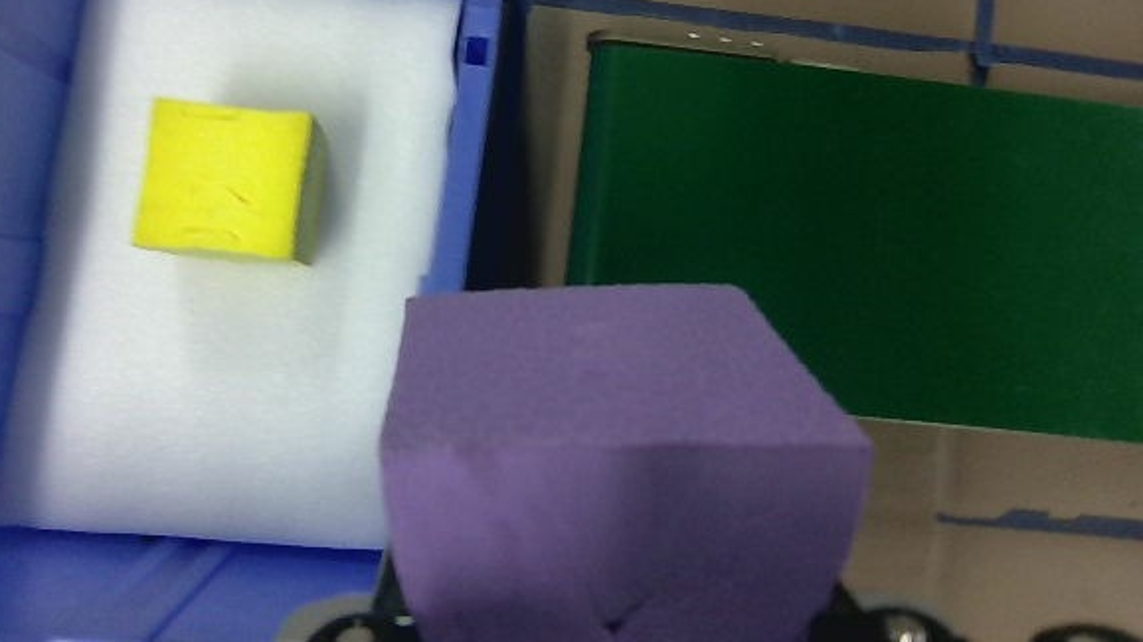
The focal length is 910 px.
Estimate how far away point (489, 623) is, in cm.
11.3
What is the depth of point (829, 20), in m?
0.462
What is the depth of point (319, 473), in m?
0.391
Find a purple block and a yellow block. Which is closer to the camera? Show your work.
Purple block: pixel (625, 481), depth ~ 10.8 cm
Yellow block: pixel (230, 186), depth ~ 34.2 cm
Compare the depths: 10.8 < 34.2
Answer: purple block
